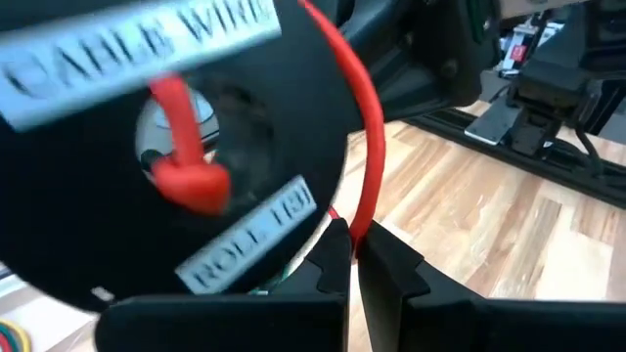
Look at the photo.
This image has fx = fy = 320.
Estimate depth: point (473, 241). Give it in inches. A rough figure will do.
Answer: 14 inches
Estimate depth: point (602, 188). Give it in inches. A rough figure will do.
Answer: 16 inches
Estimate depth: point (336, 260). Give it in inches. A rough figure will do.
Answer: 3 inches
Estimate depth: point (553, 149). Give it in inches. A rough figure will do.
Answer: 18 inches
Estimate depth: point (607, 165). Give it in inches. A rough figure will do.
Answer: 17 inches
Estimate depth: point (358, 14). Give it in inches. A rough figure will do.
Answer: 4 inches
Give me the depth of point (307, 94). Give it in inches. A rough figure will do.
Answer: 3 inches
